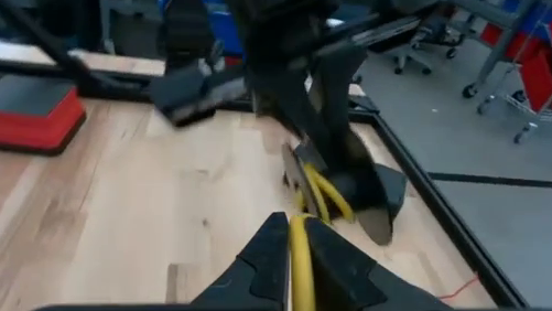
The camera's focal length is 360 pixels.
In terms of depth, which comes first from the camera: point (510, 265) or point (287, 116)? point (287, 116)
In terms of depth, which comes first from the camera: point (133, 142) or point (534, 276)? point (133, 142)
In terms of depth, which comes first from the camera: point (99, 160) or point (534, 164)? point (99, 160)
